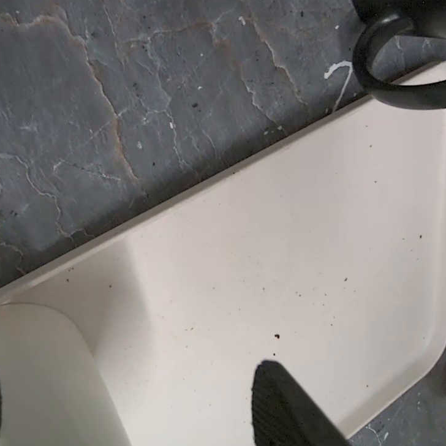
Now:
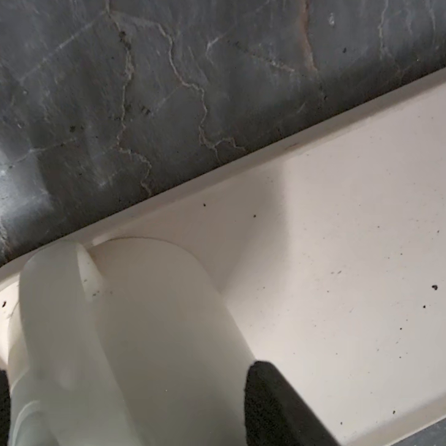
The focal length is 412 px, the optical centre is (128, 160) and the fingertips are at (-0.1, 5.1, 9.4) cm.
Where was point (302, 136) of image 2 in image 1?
[129, 224]
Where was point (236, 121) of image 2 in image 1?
[84, 216]
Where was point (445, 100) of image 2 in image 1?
[234, 191]
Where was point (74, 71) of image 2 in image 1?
out of view
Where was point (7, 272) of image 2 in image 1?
out of view
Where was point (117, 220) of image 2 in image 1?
out of view
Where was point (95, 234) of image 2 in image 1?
out of view
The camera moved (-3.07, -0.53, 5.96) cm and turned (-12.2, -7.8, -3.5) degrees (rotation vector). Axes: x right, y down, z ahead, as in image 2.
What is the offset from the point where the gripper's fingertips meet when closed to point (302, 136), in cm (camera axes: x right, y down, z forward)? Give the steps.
Same point in image 1: (129, 224)
Lens distortion: small
Without the rotation = (129, 224) rotated by (12.2, 7.8, 3.5) degrees = (184, 138)
Disparity in x = 184 − 302 = -118 px
Pixels from centre = 184 − 128 = 56 px
Depth = (focal length × move right − pixels from centre × move ahead) ÷ disparity = (412 × (-3.07) − 56 × 5.96) ÷ (-118) = (-1264.84 − 333.76) ÷ (-118) = -1598.6 ÷ (-118) = 13.5 cm
Right of the camera = (x − centre x) × depth ÷ focal length = (302 − 128) × 13.5 ÷ 412 = 5.7 cm
Down from the camera = (y − centre y) × depth ÷ focal length = (136 − 160) × 13.5 ÷ 412 = -0.8 cm
Offset = (right, down, depth) − fingertips = (5.7, -0.8, 13.5) − (-0.1, 5.1, 9.4) = (5.8, -5.9, 4.1) cm
Between the fingers? no
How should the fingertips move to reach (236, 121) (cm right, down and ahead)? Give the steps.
Same point in image 1: (84, 216)
Lens distortion: small
Without the rotation = (84, 216) rotated by (12.2, 7.8, 3.5) degrees = (140, 127)
Disparity in x = 140 − 236 = -96 px
Pixels from centre = 140 − 128 = 12 px
Depth = (focal length × move right − pixels from centre × move ahead) ÷ disparity = (412 × (-3.07) − 12 × 5.96) ÷ (-96) = (-1264.84 − 71.52) ÷ (-96) = -1336.36 ÷ (-96) = 13.9 cm
Right of the camera = (x − centre x) × depth ÷ focal length = (236 − 128) × 13.9 ÷ 412 = 3.6 cm
Down from the camera = (y − centre y) × depth ÷ focal length = (121 − 160) × 13.9 ÷ 412 = -1.3 cm
Offset = (right, down, depth) − fingertips = (3.6, -1.3, 13.9) − (-0.1, 5.1, 9.4) = (3.7, -6.4, 4.5) cm
Between the fingers? no
